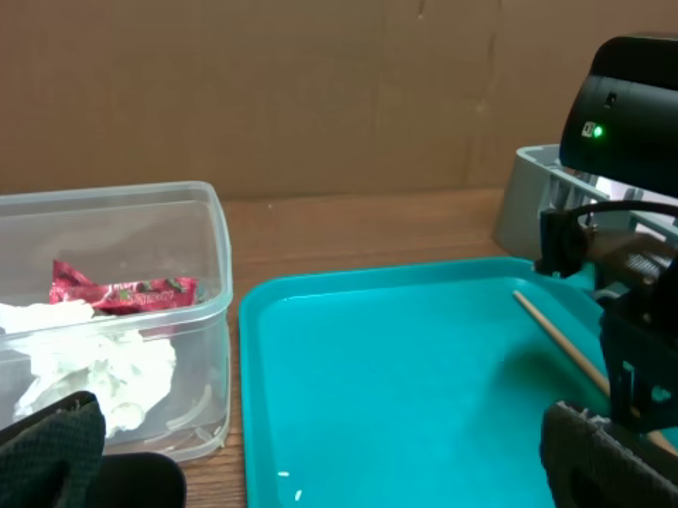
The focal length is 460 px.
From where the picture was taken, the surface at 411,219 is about 0.570 m away.
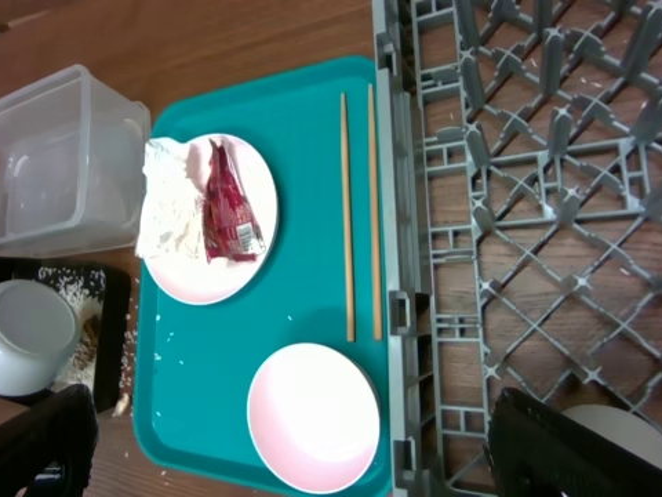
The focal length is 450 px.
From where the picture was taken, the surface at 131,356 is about 0.518 m away.
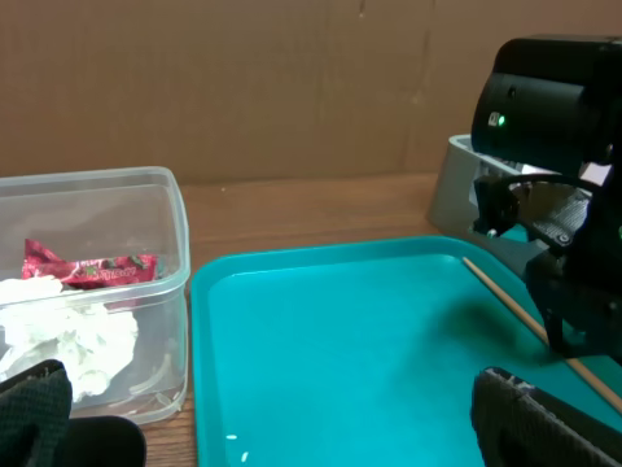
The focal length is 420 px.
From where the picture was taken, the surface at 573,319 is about 0.270 m away.
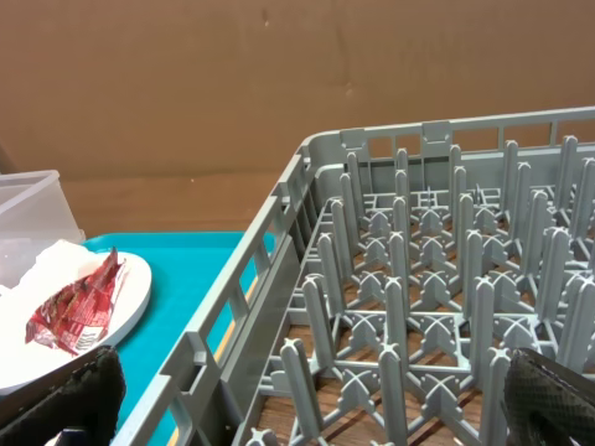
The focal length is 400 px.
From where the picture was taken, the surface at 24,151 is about 0.861 m away.
